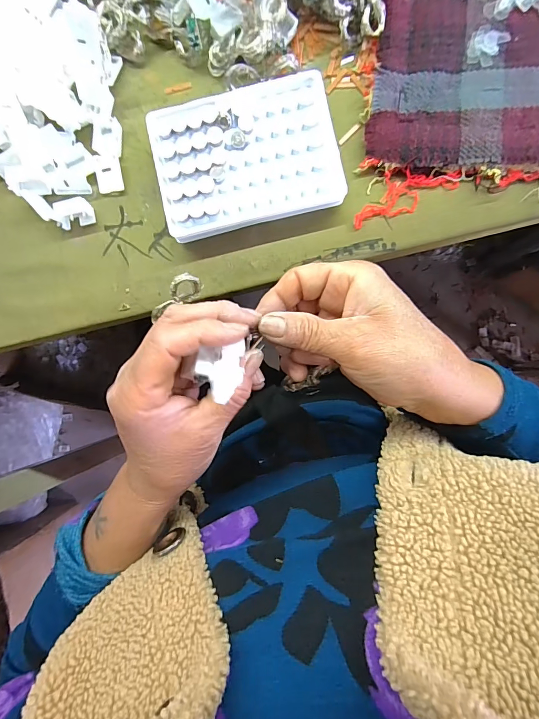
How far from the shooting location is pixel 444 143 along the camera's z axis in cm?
25.4

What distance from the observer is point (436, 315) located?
39.17 inches

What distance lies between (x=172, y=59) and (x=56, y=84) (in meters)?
0.091

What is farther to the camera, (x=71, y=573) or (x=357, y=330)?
(x=71, y=573)

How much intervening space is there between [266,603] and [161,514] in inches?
3.50

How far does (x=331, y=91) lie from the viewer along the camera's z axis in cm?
27.9

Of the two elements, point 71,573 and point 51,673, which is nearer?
point 51,673

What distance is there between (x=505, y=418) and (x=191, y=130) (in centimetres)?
28.1

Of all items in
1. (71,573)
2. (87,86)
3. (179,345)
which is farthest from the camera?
(87,86)

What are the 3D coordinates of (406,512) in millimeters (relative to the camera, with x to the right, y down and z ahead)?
(71, 79, 186)

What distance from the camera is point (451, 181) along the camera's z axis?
268mm

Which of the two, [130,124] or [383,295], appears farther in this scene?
[130,124]

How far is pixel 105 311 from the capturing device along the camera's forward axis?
282mm

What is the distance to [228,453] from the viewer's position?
356 mm

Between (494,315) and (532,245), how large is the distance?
8.60 inches

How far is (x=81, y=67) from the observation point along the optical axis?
27.4 cm

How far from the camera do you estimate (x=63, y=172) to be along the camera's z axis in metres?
0.280

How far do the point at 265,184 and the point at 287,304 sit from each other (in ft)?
0.332

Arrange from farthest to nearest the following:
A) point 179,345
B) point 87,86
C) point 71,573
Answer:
point 87,86, point 71,573, point 179,345

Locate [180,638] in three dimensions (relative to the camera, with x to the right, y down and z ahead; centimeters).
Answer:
(-4.5, 14.3, 18.4)

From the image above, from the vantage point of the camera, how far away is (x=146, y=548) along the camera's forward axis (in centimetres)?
24.9

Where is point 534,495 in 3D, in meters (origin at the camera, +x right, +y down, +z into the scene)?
(0.131, 0.067, 0.177)

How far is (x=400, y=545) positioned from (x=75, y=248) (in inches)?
11.92
